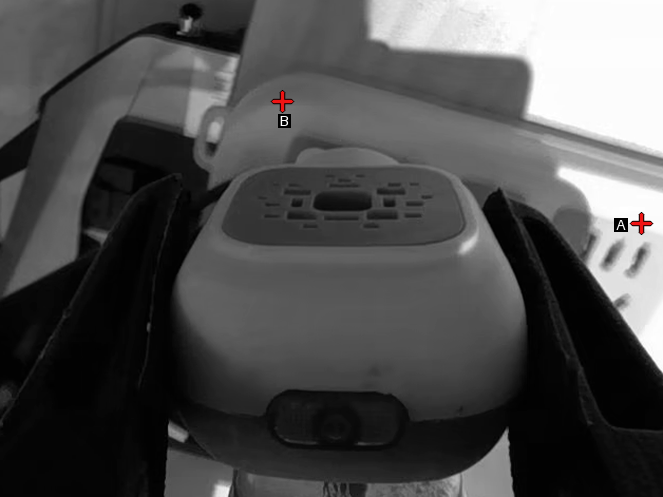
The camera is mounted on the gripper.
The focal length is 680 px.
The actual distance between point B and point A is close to 9.6 cm.
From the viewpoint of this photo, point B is 17.1 cm away.
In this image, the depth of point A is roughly 17.8 cm.
